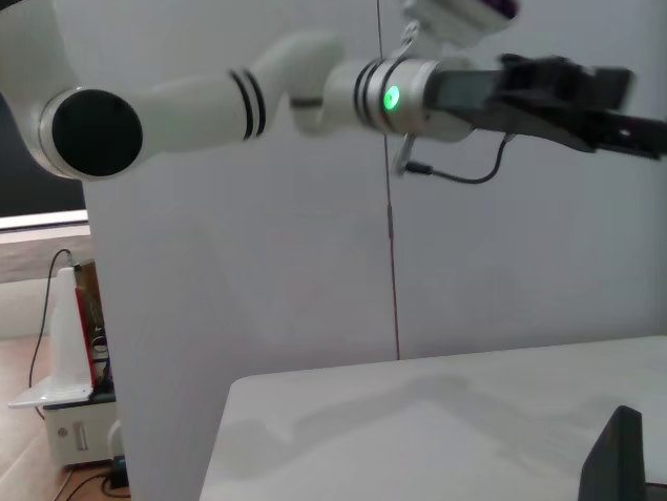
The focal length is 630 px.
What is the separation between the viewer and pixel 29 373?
298.9 centimetres

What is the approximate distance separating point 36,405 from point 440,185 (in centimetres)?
172.1

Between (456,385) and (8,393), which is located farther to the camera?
(8,393)

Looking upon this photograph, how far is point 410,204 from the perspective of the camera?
0.83m

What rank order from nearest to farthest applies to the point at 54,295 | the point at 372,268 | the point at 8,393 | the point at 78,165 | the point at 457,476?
the point at 78,165, the point at 457,476, the point at 372,268, the point at 54,295, the point at 8,393

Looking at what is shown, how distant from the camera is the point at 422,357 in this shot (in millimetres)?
881

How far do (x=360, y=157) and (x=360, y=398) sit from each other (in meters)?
0.30

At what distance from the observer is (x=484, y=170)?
82.7cm

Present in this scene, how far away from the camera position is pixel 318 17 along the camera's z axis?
78.2 cm

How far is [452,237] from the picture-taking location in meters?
0.85

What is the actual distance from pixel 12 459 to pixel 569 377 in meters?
2.08

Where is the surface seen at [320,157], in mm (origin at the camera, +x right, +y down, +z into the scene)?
(-16, -121, 821)

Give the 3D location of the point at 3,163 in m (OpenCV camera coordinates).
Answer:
(-2.383, -0.631, 4.670)

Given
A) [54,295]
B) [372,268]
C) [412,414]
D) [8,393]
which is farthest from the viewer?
[8,393]

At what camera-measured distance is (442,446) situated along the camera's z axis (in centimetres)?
62.2

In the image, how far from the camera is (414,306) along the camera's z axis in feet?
2.84

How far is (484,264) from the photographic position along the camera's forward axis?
85.5 cm

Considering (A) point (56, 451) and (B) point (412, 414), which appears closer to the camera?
(B) point (412, 414)

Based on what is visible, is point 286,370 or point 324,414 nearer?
point 324,414

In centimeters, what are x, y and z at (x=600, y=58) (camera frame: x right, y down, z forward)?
(32.9, -23.7, 79.0)

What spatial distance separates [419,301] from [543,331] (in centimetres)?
17.7

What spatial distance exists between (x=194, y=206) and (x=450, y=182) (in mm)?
335

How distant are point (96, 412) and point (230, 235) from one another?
145.7cm
